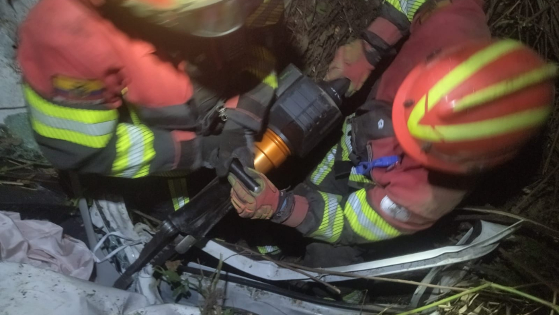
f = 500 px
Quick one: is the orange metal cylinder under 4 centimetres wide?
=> no
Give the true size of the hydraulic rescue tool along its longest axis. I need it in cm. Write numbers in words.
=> eighty-two centimetres
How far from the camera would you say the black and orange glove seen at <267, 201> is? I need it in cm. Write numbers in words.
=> one hundred thirty-one centimetres
